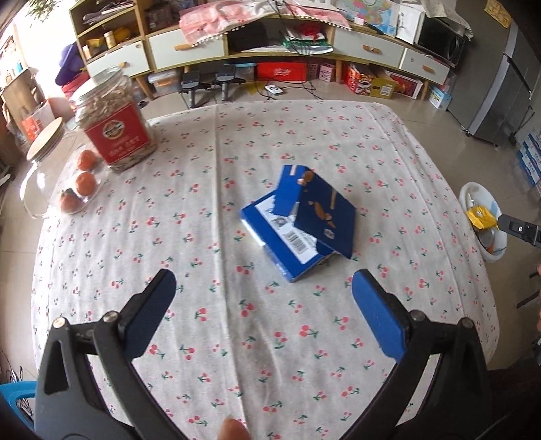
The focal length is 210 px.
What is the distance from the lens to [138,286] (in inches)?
7.62

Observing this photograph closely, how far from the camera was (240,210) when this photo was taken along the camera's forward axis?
0.805ft

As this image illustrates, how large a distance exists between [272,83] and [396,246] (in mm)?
1082

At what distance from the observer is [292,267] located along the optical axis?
19.4 cm

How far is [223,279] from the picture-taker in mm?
204

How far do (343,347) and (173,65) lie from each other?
1.215 metres

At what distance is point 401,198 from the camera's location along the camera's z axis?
0.860 feet

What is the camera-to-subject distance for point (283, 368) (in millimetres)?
167

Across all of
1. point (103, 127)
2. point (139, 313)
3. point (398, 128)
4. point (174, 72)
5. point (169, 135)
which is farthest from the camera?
point (174, 72)

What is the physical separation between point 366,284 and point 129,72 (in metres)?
1.260

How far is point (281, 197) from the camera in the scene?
0.637ft

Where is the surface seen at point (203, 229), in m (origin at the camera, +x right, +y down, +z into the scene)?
(-0.075, 0.011, 0.228)

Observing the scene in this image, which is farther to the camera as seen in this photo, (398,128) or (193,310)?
(398,128)

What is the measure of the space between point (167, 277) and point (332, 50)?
1171 millimetres

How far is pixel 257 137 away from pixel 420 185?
0.275 m

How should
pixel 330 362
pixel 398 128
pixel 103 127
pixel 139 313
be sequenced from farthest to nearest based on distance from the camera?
pixel 398 128 → pixel 103 127 → pixel 330 362 → pixel 139 313

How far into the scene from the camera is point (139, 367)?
0.150m

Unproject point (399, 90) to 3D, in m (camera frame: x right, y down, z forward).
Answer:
(0.906, -0.881, 1.049)

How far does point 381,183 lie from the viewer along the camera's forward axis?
0.273 metres

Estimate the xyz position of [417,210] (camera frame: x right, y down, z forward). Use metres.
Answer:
(0.215, -0.011, 0.253)

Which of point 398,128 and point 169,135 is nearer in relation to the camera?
point 169,135

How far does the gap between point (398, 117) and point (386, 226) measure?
1.013 ft

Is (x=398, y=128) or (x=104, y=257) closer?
(x=104, y=257)
